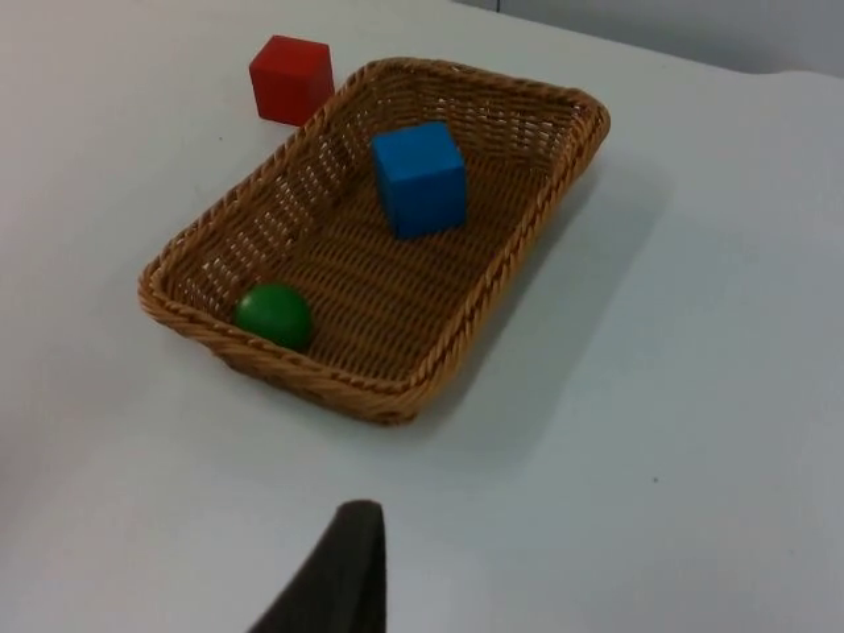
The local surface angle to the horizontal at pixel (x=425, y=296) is 2 degrees.
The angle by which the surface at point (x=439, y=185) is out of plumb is 1 degree.
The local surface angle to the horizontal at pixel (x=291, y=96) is 90 degrees.
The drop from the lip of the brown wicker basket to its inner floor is 0.052m.
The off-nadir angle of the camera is 42 degrees.
